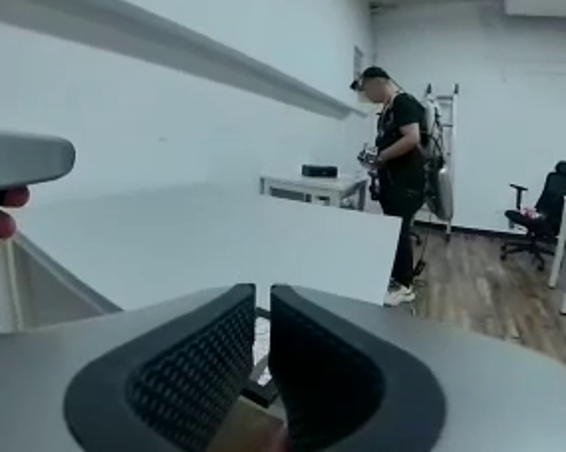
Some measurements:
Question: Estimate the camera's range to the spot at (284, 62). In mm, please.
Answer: about 1702 millimetres

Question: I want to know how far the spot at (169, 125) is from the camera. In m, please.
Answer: about 1.23 metres

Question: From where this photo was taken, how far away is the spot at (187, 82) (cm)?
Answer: about 125 centimetres

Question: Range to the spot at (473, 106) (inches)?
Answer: about 122 inches

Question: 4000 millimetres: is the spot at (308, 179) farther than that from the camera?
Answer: no

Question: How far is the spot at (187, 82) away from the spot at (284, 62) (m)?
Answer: about 0.75 metres

